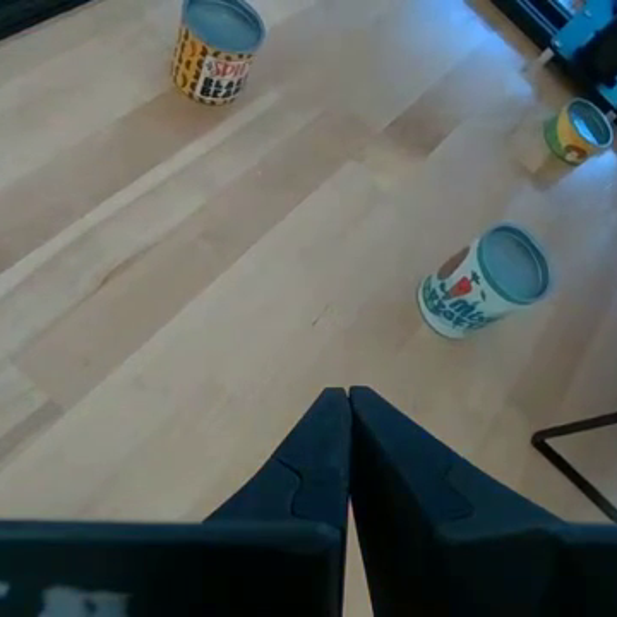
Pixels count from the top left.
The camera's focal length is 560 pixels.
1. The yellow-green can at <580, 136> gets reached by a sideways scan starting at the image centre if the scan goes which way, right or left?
right
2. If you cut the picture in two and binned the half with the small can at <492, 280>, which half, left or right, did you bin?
right
